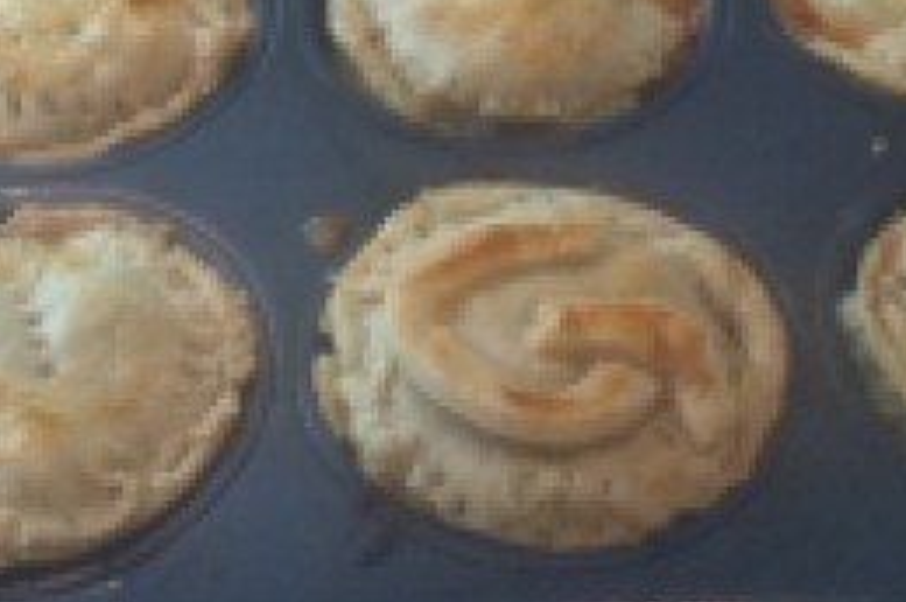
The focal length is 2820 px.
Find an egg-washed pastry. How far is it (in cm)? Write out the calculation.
Position in the image: (550, 365)
Opposite edges: (327, 334), (781, 393)
Apparent size = √((781 − 327)² + (393 − 334)²) = 458 px
Real size ≈ 7.6 cm
Distance = focal length × real size / apparent size = 2820 × 7.6 / 458 = 46.8 cm
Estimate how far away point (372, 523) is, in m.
0.452
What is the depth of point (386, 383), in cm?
47.0
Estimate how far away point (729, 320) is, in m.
0.473
